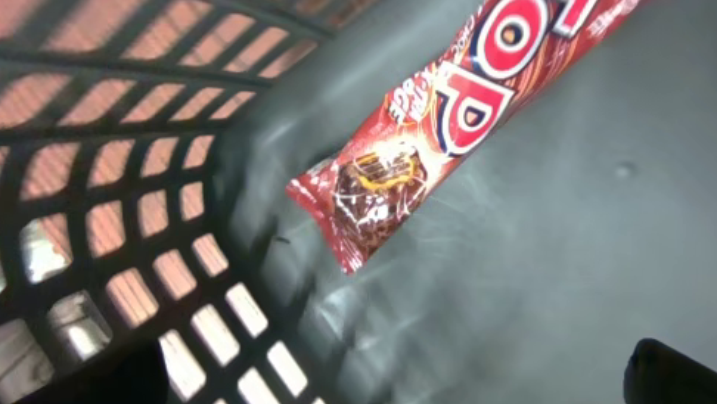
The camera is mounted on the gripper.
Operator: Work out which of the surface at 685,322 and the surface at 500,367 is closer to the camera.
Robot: surface at 685,322
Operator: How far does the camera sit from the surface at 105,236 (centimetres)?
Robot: 19.8
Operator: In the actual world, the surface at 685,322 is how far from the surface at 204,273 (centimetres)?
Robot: 21.4
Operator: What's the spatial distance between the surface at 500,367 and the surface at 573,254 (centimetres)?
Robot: 6.8
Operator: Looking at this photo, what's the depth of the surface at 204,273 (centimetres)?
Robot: 22.6
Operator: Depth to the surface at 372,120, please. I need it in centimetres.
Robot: 21.0
